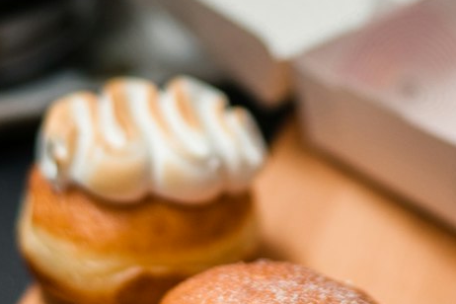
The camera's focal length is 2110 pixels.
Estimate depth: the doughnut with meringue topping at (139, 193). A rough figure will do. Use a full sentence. The doughnut with meringue topping at (139, 193) lies at roughly 67 centimetres from the camera.
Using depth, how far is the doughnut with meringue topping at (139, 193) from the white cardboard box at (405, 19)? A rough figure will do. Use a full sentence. Between the doughnut with meringue topping at (139, 193) and the white cardboard box at (405, 19), the distance is 14 centimetres.
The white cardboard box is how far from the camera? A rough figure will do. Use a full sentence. The distance between the lens and the white cardboard box is 75 centimetres.
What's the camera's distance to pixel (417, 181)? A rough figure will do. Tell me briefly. Looking through the camera, pixel (417, 181) is about 71 centimetres away.
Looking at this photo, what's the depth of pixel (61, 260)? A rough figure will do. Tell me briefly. The camera is separated from pixel (61, 260) by 67 centimetres.
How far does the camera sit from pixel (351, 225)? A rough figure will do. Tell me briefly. In camera coordinates, pixel (351, 225) has a depth of 72 centimetres.
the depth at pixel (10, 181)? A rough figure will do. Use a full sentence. From the viewpoint of this photo, pixel (10, 181) is 77 centimetres away.
